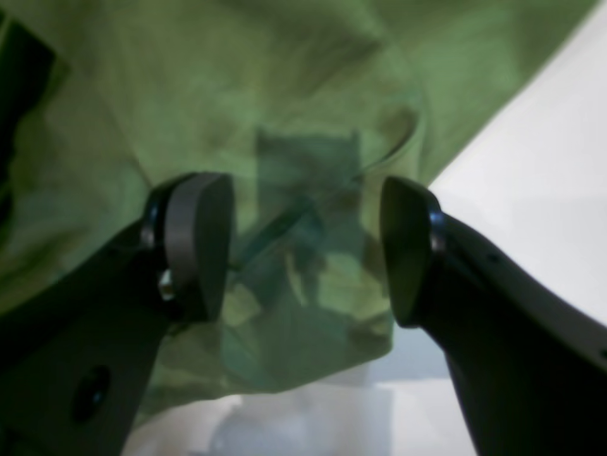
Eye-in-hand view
lens-to-pixel 448,163 distance - 11.3 cm
depth at pixel 91,48 - 11.4 cm
pixel 494,230 to pixel 91,48 straight line - 15.0 cm
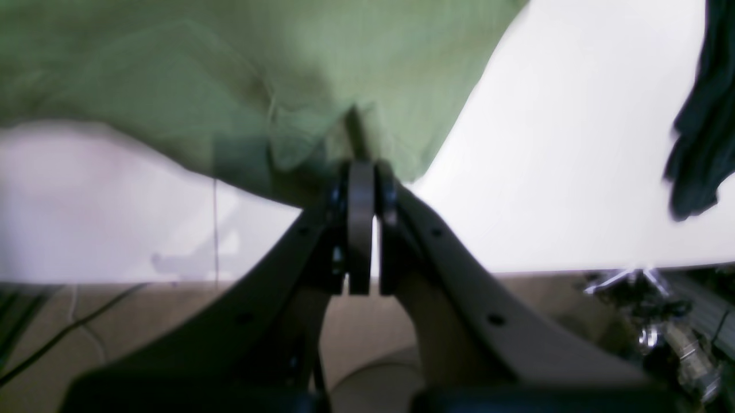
lens-to-pixel 137,339 distance - 93.5 cm
depth at pixel 361,180 - 9.3 cm
pixel 361,180 to pixel 100,215 straight line - 18.7 cm
